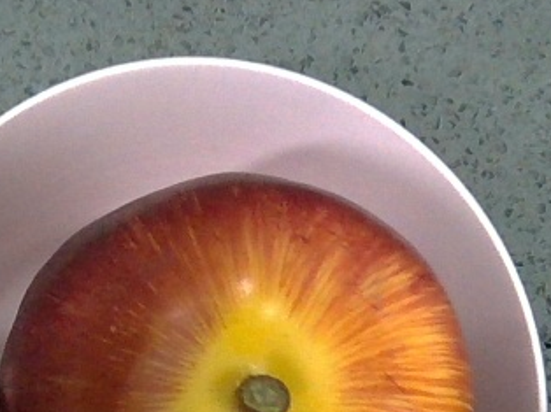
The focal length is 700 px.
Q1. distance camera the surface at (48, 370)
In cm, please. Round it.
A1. The surface at (48, 370) appears at a camera distance of 9 cm.

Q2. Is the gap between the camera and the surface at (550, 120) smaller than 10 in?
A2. Yes

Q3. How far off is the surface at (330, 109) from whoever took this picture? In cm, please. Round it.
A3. In this image, the depth of the surface at (330, 109) is roughly 14 cm.

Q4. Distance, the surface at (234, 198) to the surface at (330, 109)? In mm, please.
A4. The surface at (234, 198) and the surface at (330, 109) sit about 42 mm from each other.

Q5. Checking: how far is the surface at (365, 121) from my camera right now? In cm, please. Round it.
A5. The z-distance from the camera to the surface at (365, 121) is 14 cm.

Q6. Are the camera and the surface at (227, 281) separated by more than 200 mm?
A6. No

